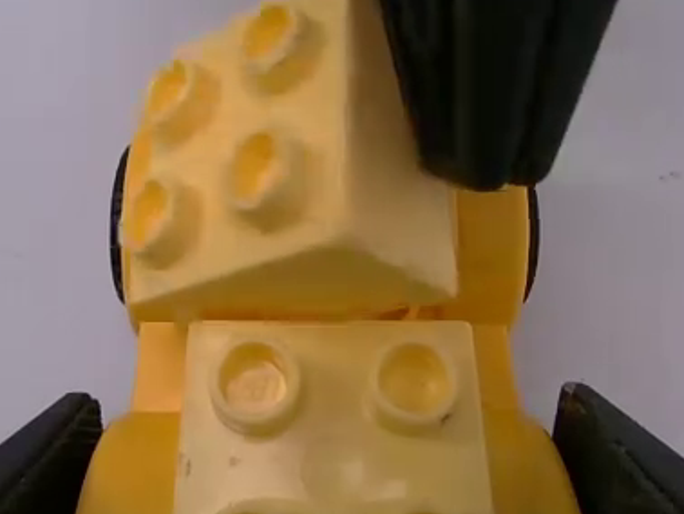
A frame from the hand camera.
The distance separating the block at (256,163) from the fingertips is 44 mm.
